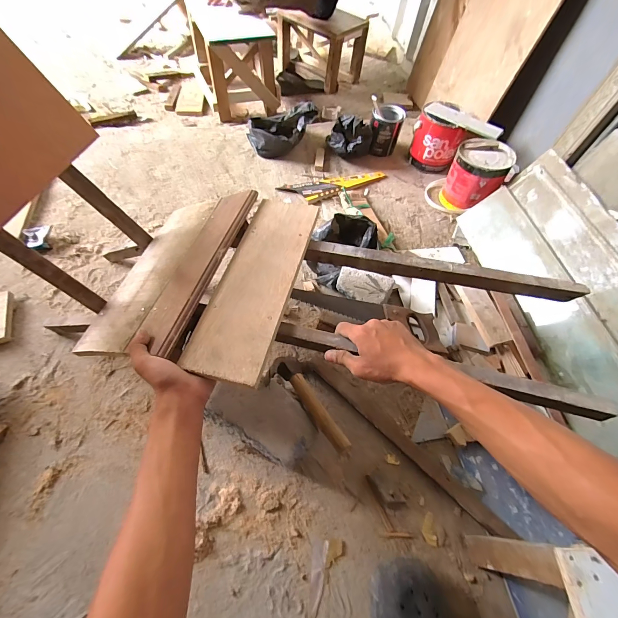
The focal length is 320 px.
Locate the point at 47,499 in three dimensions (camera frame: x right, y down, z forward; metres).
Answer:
(-0.449, 0.327, 0.531)

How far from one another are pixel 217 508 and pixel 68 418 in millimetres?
340

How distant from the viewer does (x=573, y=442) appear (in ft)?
0.917

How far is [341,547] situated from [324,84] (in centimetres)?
162.3

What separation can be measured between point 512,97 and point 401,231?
0.511m

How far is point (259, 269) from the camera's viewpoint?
50.4 cm

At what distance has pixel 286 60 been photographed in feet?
4.773

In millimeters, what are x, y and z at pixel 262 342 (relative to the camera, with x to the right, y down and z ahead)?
(-64, 46, 430)

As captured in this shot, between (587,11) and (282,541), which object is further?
(587,11)

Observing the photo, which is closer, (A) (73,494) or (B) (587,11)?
(A) (73,494)

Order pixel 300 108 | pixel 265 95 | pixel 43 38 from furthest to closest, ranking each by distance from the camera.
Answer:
1. pixel 43 38
2. pixel 265 95
3. pixel 300 108

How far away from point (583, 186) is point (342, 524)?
0.879 meters

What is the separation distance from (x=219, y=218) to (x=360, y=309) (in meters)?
0.349

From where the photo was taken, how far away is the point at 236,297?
1.556 feet

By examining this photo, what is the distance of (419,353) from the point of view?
392 millimetres

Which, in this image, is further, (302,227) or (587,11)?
(587,11)

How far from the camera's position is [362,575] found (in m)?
0.517

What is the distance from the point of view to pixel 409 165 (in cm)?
110.0

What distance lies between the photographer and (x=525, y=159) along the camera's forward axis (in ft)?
3.194

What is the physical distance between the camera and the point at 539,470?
0.284m

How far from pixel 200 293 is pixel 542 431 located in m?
0.431

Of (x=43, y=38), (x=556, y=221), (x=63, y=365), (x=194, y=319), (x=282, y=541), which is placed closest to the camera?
(x=194, y=319)

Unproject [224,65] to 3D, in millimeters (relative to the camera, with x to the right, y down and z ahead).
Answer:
(-289, -827, 1078)
